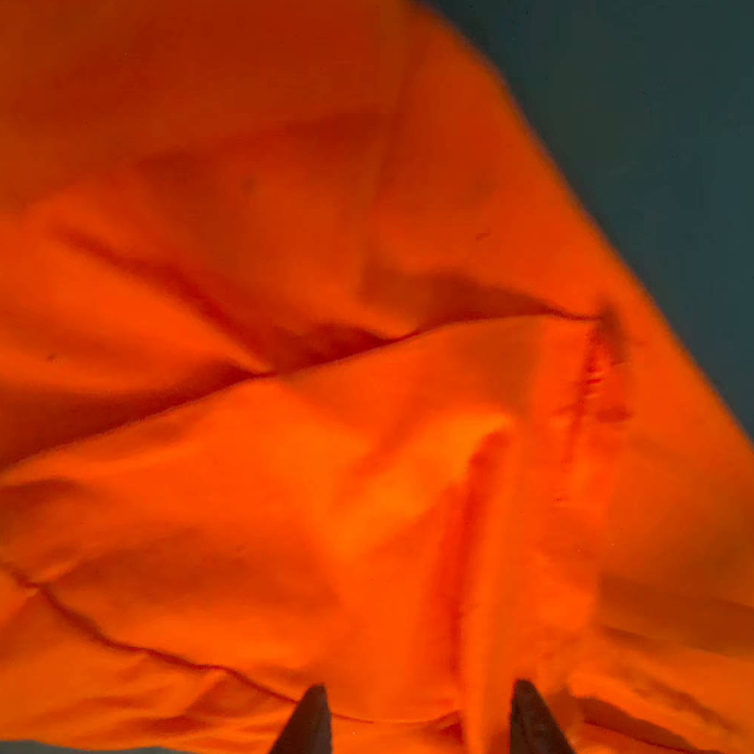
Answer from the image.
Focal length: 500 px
| Wrist camera up/down from the gripper axis toward the orange t-shirt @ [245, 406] | up |
| the orange t-shirt offset from fingertips along pointing direction | 52 millimeters |
| the orange t-shirt left or right of hand | left |
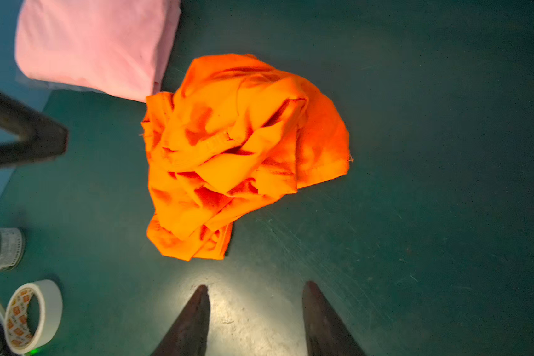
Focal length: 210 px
| Wrist camera up/down from the gripper axis toward the orange shirt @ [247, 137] | up |
| the orange shirt offset from fingertips along pointing direction | 124 millimeters |
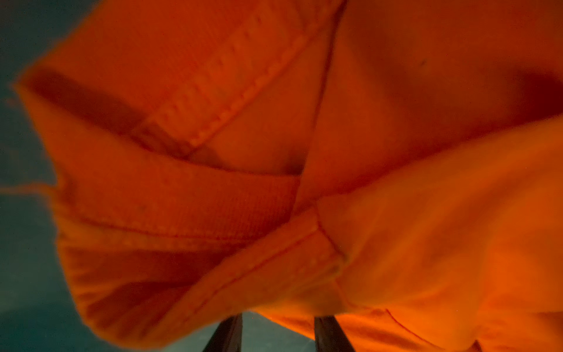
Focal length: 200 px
| Wrist camera up/down from the gripper axis toward the orange t-shirt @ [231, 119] | up |
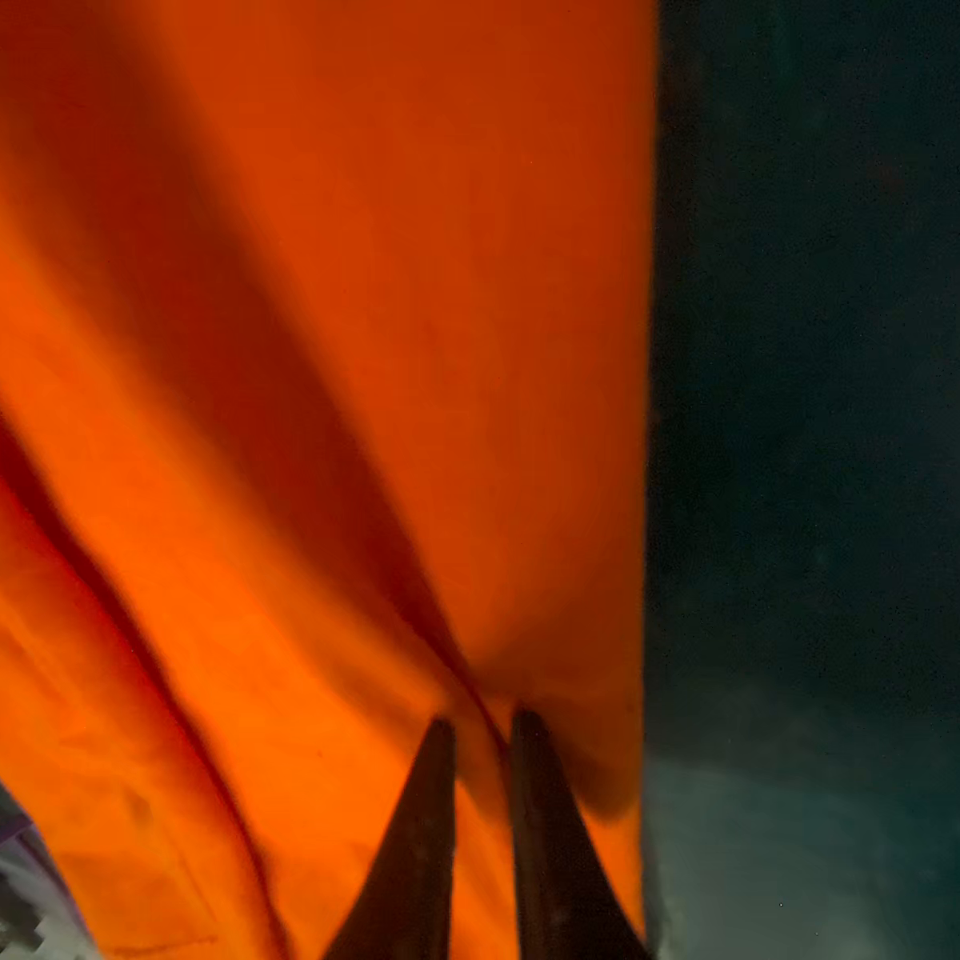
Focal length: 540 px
| Wrist camera up/down from the gripper axis toward the orange t-shirt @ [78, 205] | up |
